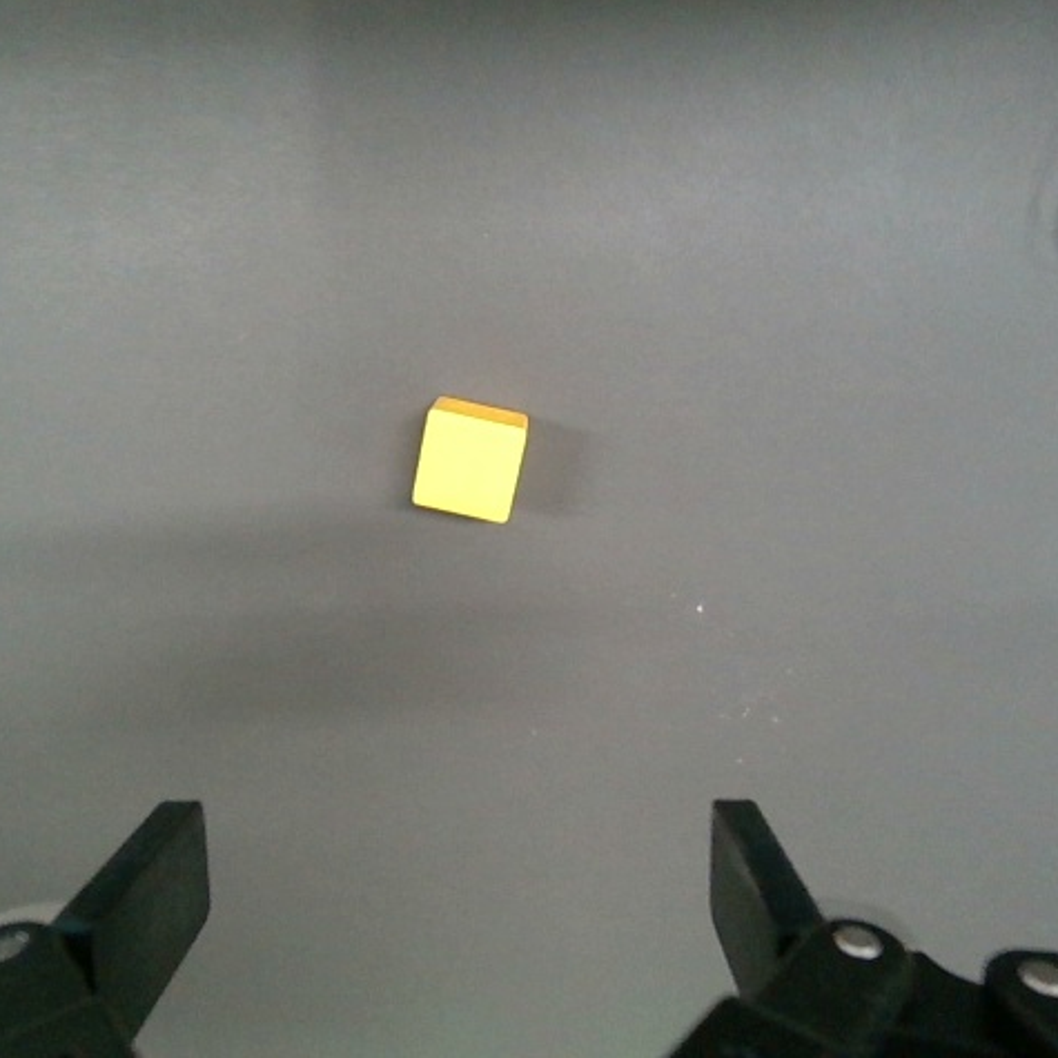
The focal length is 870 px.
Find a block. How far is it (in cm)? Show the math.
Pixel: (471, 459)
Endpoints: (417, 449), (522, 470)
Size in the image = √((522 - 417)² + (470 - 449)²) = 107 px
True size ≈ 5.3 cm
Depth = focal length × true size / size in the image = 870 × 5.3 / 107 = 43.1 cm
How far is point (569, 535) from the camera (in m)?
0.493
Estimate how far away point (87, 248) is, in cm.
45.9
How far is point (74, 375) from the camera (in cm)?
47.8
